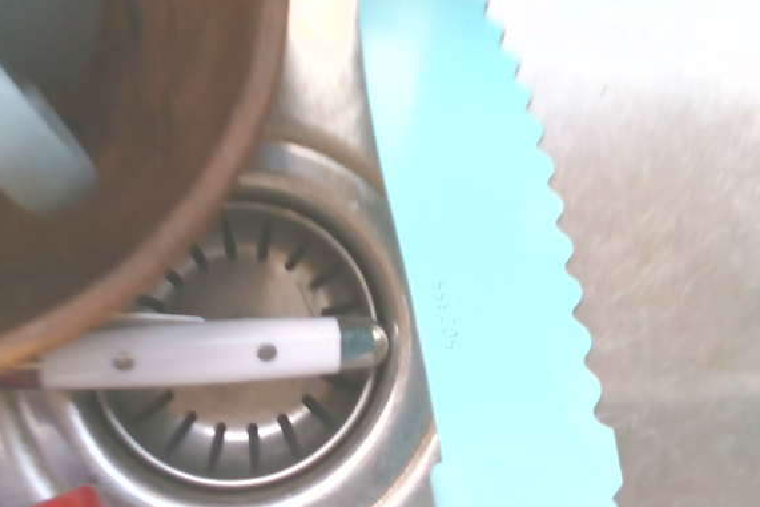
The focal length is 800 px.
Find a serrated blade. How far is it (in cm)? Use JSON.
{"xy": [481, 257], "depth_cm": 20.8}
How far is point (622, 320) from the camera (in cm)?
21.1
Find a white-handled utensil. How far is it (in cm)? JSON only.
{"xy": [202, 350], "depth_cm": 19.4}
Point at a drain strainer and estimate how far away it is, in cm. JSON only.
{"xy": [234, 407], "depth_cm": 22.1}
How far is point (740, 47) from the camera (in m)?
0.217
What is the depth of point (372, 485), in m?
0.208
